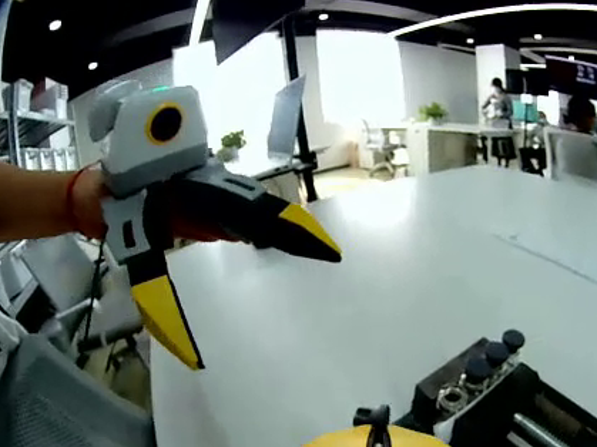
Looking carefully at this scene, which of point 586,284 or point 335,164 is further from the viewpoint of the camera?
point 335,164

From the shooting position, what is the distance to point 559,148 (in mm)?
1404

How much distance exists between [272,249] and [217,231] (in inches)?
13.15

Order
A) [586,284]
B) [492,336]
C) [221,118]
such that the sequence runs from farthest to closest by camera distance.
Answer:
[221,118] → [586,284] → [492,336]

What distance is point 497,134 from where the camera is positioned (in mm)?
3121

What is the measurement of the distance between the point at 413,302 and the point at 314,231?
0.668 feet

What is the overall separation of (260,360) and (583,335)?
36.7 centimetres

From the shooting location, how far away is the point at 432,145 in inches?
144.11

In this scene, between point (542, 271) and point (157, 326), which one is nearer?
point (157, 326)

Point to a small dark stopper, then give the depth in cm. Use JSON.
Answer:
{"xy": [368, 417], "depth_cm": 10.5}

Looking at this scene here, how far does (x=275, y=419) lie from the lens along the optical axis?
225 millimetres

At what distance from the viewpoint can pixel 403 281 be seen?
38.3cm

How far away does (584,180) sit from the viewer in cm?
127.2

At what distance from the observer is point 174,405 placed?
0.260 m

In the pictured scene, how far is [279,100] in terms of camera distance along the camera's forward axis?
0.990 meters

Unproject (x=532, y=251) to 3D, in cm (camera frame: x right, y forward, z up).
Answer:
(37.6, 38.5, -3.0)

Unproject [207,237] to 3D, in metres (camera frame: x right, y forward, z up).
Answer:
(-0.078, 0.252, -0.009)

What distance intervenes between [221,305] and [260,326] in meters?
0.094
